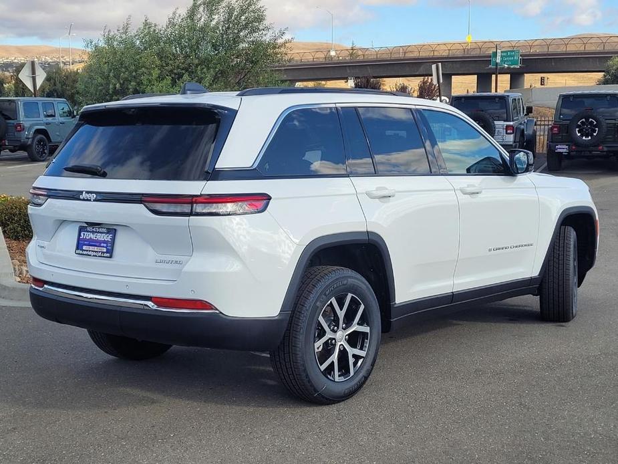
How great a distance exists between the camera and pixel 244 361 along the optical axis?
225 inches

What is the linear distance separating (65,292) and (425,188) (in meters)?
2.36

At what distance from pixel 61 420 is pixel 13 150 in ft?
76.9

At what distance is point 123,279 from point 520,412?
92.1 inches

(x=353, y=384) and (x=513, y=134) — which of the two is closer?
(x=353, y=384)

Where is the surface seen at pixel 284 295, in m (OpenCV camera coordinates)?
(-0.13, 0.35, 4.37)

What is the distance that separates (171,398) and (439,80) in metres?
18.4

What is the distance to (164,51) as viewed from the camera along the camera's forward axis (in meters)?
22.2

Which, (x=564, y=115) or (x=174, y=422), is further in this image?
(x=564, y=115)

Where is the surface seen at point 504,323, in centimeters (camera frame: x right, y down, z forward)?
(165, 77, 679)

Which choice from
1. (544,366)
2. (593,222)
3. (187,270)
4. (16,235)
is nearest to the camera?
(187,270)

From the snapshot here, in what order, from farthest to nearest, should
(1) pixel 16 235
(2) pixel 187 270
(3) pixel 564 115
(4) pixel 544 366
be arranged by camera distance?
1. (3) pixel 564 115
2. (1) pixel 16 235
3. (4) pixel 544 366
4. (2) pixel 187 270

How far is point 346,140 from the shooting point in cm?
500

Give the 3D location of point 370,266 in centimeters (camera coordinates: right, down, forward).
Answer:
(39, 22, 512)

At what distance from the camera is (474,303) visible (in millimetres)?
5863

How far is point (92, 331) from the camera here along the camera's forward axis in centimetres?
557

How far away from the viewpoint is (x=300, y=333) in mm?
4438

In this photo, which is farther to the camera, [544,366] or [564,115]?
[564,115]

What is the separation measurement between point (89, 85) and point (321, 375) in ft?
72.0

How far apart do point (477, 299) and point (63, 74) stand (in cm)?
5812

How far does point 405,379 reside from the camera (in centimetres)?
523

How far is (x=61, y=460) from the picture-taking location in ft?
13.0

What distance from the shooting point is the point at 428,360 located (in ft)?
18.6
